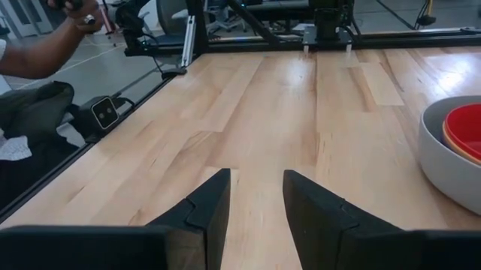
[request] how much to nudge the hand left or right for the grey bowl at column 451, row 165
Tell me briefly.
[reply] About 6.9 inches right.
[request] Compute the distance along the gripper's forward axis from the finger tips to the grey bowl at column 451, row 165. Tell me briefly.
[reply] Roughly 3.6 inches.
